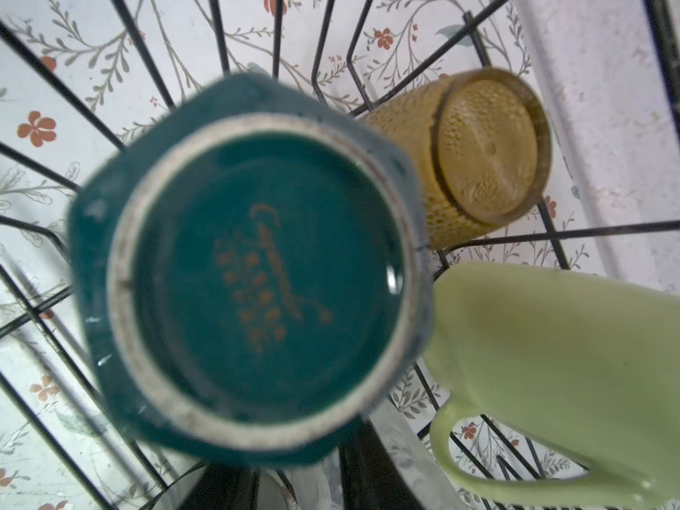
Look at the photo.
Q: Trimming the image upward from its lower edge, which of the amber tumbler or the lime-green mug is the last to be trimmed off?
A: the amber tumbler
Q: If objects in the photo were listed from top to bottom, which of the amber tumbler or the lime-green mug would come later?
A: the lime-green mug
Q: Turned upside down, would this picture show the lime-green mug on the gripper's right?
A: no
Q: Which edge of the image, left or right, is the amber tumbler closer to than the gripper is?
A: right
